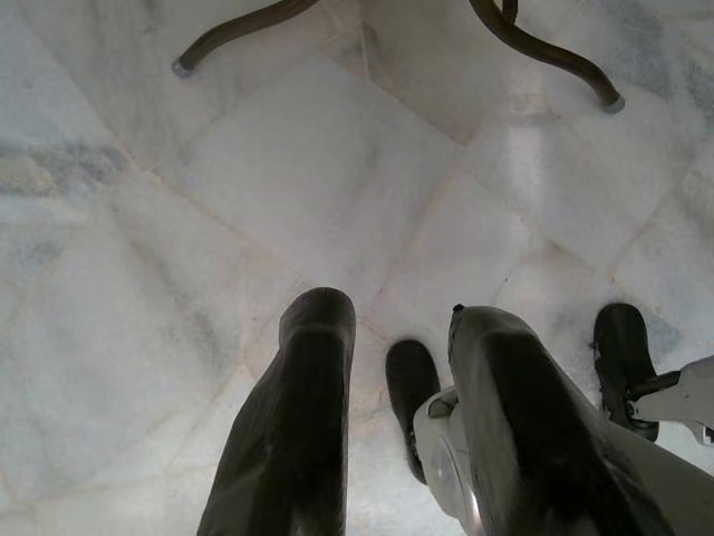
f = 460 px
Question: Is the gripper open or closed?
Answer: Open, holding nothing

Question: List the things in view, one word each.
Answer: floor, gripper, legs, wheels

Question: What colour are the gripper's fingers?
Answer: The gripper's fingers are black.

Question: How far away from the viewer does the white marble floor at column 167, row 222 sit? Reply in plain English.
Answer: The range from the camera to the white marble floor at column 167, row 222 is 24.8 in.

